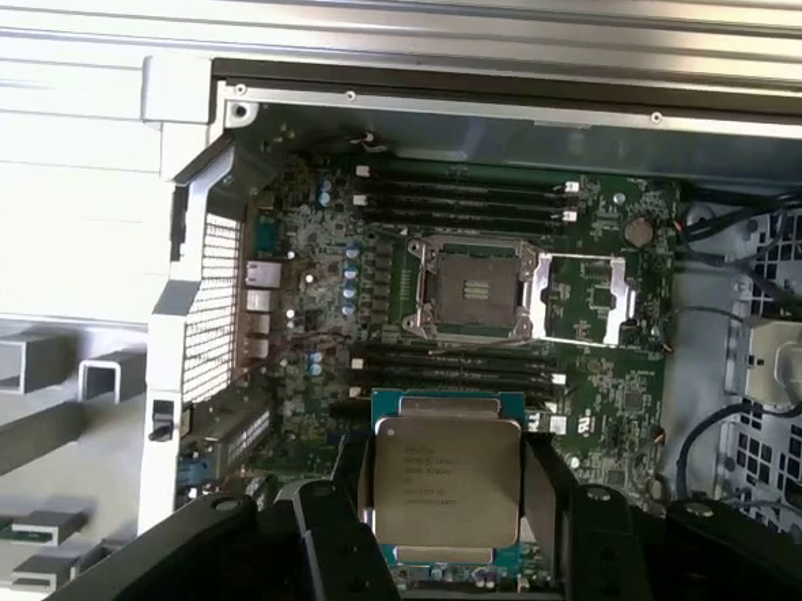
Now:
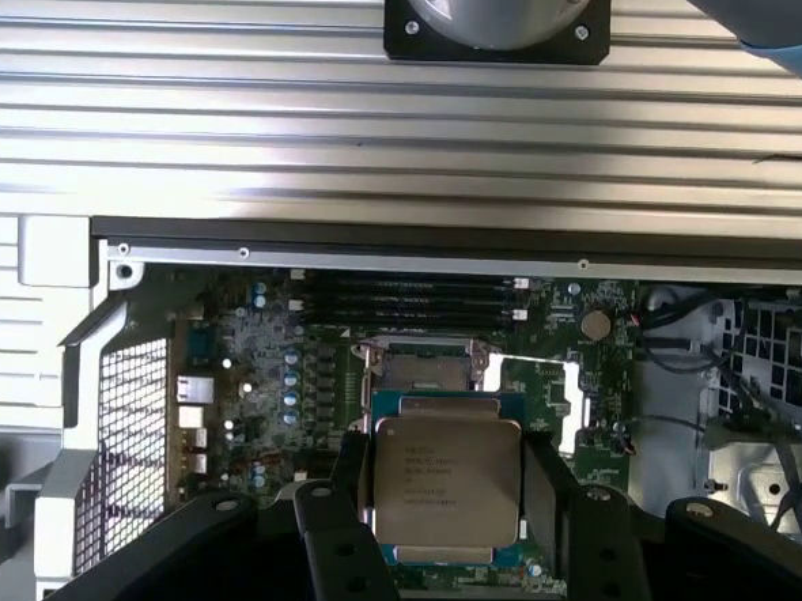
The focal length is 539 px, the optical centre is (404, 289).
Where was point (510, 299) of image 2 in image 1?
[560, 204]
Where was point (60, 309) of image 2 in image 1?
[178, 144]
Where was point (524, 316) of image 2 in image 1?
[573, 217]
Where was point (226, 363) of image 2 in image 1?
[290, 255]
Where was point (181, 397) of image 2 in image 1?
[250, 281]
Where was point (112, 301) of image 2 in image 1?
[223, 142]
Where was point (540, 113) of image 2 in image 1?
[590, 37]
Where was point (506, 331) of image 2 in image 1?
[554, 235]
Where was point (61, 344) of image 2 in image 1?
[174, 180]
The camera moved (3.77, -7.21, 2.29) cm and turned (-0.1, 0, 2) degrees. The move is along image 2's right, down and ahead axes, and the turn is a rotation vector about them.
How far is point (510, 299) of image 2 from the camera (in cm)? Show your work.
Match in image 1: (560, 204)
Lens distortion: small
With the camera's turn undone = (560, 204) rotated by (0.1, 0, -2) degrees = (557, 198)
Shift in y = 198 - 299 = -101 px
Pixels from centre = 198 - 289 = -91 px
Depth = (focal length × move down - pixels from centre × move ahead) / shift = (539 × (-7.21) - (-91) × 2.29) / (-101) = (-3886.19 - (-208.39)) / (-101) = -3677.8 / (-101) = 36.4 cm
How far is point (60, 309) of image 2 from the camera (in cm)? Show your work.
Match in image 1: (178, 144)
Lens distortion: small
With the camera's turn undone = (178, 144) rotated by (0.1, 0, -2) degrees = (173, 151)
Shift in y = 151 - 309 = -158 px
Pixels from centre = 151 - 289 = -138 px
Depth = (focal length × move down - pixels from centre × move ahead) / shift = (539 × (-7.21) - (-138) × 2.29) / (-158) = (-3886.19 - (-316.02)) / (-158) = -3570.17 / (-158) = 22.6 cm
